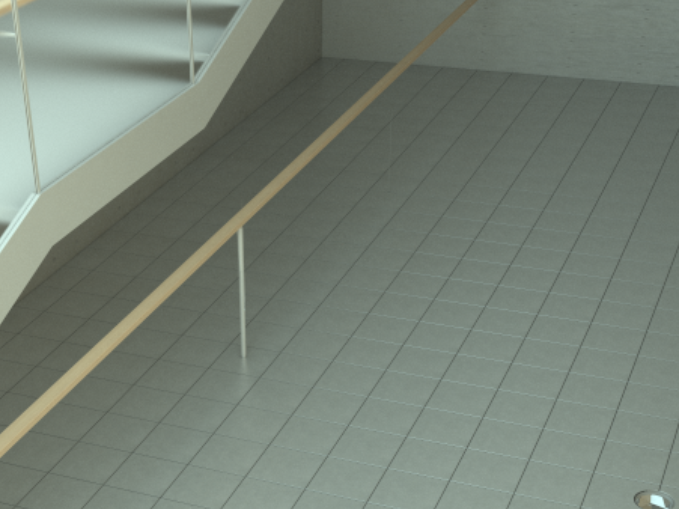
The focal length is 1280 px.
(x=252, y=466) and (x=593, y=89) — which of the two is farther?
(x=593, y=89)

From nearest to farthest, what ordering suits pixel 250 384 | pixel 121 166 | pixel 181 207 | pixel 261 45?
pixel 121 166
pixel 250 384
pixel 181 207
pixel 261 45

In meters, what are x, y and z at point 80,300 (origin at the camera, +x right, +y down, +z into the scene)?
(-1.66, 0.29, 8.23)

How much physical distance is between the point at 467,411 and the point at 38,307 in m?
2.89

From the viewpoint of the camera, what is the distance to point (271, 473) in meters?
6.42

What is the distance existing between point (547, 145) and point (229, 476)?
5240 millimetres

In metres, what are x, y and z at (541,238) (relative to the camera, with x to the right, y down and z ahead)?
(1.36, -0.07, 9.09)

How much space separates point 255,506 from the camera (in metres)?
6.15

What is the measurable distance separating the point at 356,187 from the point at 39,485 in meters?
4.33

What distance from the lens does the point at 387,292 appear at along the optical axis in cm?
833

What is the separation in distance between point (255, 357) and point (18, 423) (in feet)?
8.12

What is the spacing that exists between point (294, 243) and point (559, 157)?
2.56m

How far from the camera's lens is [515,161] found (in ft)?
34.2

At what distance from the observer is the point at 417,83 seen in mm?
12252

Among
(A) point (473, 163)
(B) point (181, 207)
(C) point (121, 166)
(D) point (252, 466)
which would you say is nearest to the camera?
(C) point (121, 166)

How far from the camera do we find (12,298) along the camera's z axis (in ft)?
17.2

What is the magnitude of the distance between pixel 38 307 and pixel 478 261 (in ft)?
9.51

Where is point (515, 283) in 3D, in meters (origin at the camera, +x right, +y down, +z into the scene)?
(1.11, 0.21, 8.45)

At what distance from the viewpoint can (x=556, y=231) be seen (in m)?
9.21

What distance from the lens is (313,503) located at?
20.3ft

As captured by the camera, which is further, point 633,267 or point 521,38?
point 521,38

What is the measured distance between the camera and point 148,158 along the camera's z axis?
6.28 meters
